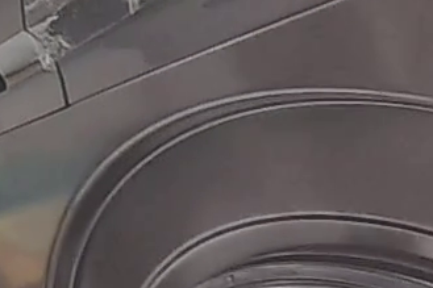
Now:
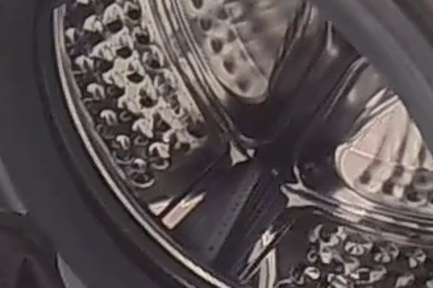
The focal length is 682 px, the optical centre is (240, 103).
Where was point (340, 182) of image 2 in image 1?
out of view
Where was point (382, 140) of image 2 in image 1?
out of view
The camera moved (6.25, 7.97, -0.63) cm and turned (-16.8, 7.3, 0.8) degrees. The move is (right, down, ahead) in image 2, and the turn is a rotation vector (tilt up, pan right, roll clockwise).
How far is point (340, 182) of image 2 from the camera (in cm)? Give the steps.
Same point in image 1: out of view, so can't triangulate
Depth by eye ≈ 65.2 cm
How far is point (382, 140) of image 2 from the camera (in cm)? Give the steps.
Same point in image 1: out of view, so can't triangulate
Depth by eye ≈ 60.2 cm
